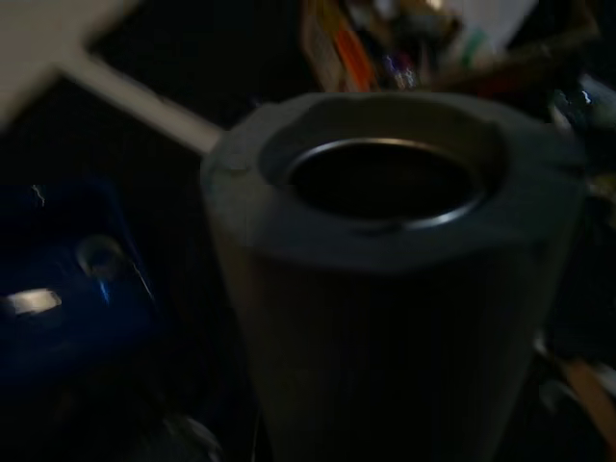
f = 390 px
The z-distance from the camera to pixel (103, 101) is 70 cm.
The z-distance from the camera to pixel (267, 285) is 6 cm.
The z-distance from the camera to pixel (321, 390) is 7 cm.
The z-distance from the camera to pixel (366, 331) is 6 cm.
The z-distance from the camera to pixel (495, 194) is 8 cm.
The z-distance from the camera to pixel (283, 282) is 6 cm.
